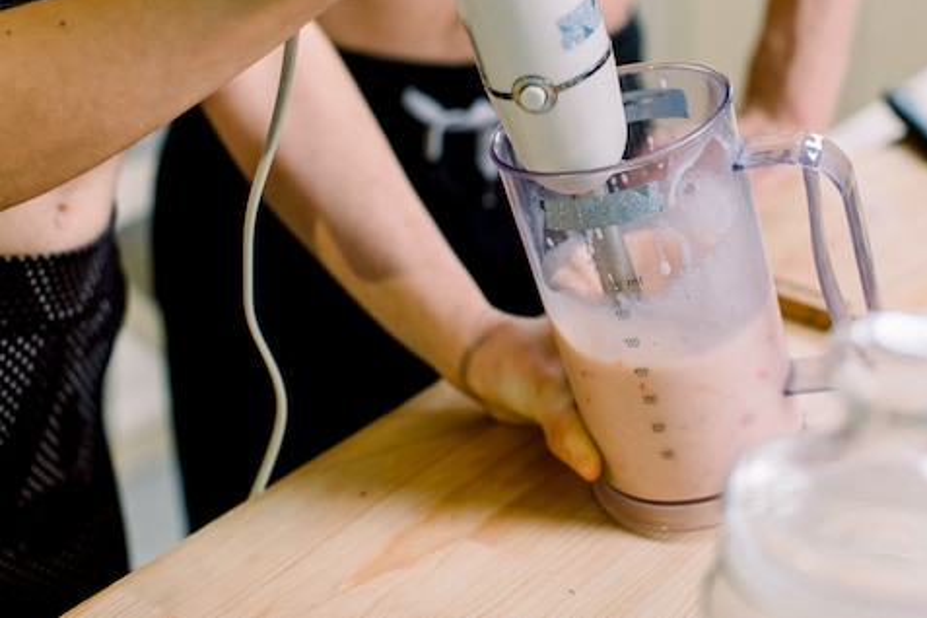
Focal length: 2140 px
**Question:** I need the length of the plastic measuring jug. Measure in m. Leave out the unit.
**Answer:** 0.236

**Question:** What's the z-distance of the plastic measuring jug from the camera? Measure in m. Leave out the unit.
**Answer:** 1.082

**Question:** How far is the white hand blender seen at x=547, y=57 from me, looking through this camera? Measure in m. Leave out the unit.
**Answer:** 1.001

